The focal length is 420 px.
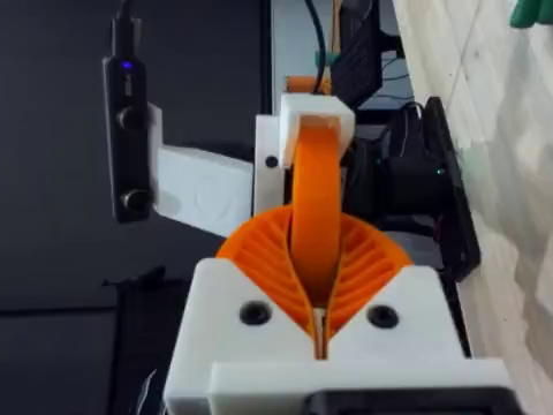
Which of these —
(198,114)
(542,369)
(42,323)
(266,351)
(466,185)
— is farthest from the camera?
(198,114)

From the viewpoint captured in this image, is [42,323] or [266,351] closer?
[266,351]

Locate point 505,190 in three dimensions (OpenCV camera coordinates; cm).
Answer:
(18.8, -1.4, 33.4)

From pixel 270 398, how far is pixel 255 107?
266.9cm

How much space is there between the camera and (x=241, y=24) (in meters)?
2.833

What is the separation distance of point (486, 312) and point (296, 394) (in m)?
0.349

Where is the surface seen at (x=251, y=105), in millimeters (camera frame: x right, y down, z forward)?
(-153, -646, 2675)

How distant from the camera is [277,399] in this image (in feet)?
0.288

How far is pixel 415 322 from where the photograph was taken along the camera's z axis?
0.355 ft

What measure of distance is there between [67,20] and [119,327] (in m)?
1.975

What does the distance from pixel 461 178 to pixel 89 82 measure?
2.702 meters

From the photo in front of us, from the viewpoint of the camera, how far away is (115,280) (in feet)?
7.649

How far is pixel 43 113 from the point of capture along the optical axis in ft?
8.556

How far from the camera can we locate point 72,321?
7.473 ft

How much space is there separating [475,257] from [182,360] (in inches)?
13.75

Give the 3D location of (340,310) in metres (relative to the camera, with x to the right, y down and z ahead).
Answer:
(0.018, 0.029, 0.118)

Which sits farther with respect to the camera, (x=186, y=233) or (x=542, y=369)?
(x=186, y=233)

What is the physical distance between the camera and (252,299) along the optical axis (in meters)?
0.117

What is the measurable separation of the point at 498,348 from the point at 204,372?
13.57 inches

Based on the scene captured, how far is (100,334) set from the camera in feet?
7.380

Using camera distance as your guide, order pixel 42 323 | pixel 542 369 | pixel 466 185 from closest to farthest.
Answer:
1. pixel 542 369
2. pixel 466 185
3. pixel 42 323

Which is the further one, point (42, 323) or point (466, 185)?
point (42, 323)

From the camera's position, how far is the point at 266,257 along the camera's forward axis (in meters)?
0.137
